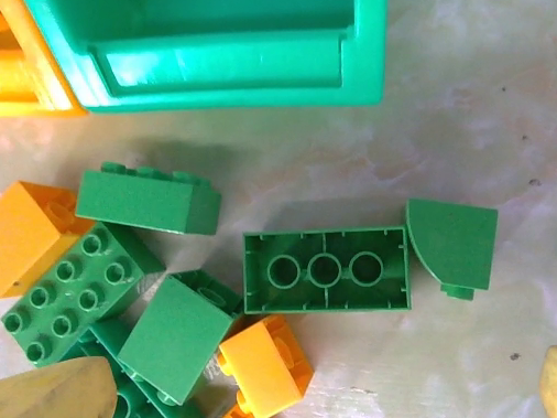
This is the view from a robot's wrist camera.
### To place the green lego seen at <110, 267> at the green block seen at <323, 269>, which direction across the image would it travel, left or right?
right

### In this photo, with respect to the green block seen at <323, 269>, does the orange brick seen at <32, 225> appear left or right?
left

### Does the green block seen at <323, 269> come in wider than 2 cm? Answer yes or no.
yes

